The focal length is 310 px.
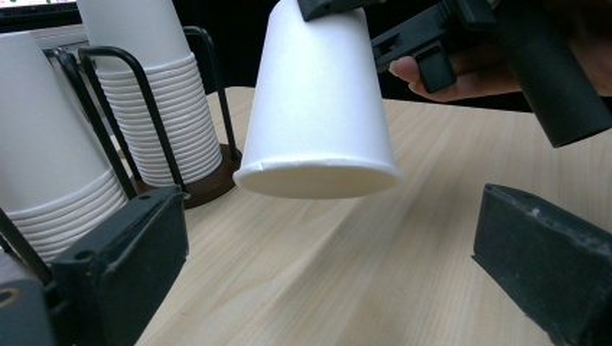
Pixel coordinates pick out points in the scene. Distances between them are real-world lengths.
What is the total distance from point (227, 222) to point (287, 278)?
77mm

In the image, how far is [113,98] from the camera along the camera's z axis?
0.235 meters

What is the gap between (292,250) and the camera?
212 millimetres

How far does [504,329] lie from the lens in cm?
15.3

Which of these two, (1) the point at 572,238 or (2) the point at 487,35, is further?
(2) the point at 487,35

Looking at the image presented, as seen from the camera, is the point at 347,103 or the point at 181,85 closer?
the point at 347,103

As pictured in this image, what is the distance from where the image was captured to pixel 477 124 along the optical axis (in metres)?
0.350

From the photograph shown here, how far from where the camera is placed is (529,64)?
6.04 inches

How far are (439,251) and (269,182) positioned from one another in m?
0.126

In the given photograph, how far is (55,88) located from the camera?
0.181m

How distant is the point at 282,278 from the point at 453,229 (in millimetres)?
121

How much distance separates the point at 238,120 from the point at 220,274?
26.9 centimetres

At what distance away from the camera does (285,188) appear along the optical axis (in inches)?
5.79

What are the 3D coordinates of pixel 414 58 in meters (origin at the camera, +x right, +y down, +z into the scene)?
(0.068, -0.072, 0.194)

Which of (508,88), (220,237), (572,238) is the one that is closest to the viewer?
(572,238)

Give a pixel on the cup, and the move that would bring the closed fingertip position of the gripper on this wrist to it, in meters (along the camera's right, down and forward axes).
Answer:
[318,108], offset (-0.005, -0.034, 0.013)

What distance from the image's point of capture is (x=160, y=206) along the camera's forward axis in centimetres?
7.7

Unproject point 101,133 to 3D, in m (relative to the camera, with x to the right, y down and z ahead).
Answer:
(-0.129, -0.025, 0.196)
